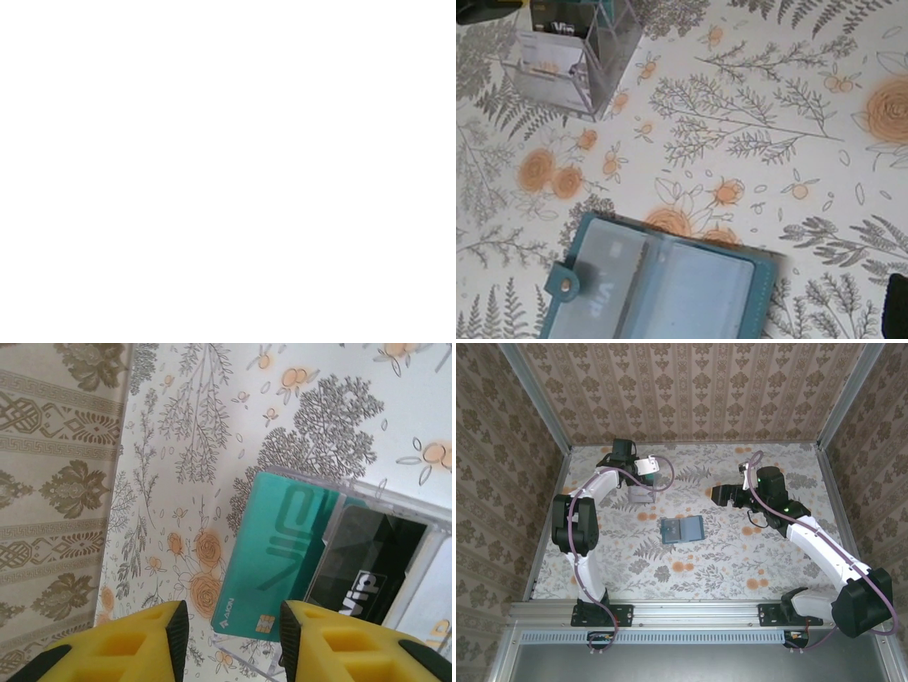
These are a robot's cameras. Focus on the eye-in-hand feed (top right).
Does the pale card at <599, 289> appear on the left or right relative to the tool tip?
Left.

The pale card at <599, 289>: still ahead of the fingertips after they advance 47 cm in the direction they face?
No.

